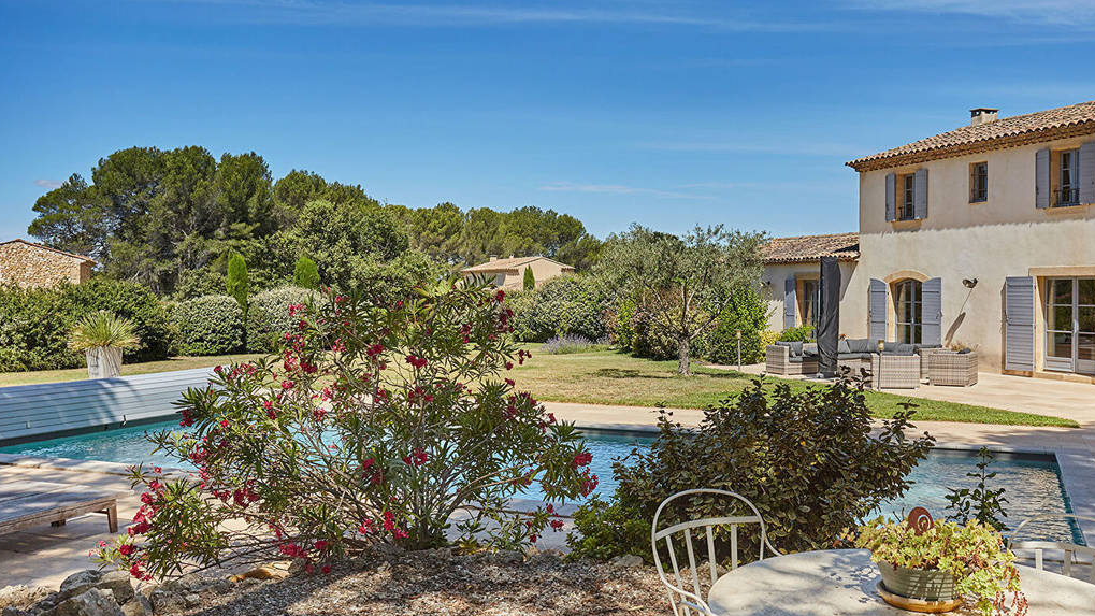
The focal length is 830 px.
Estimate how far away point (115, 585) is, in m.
4.10
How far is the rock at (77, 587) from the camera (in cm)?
419.1
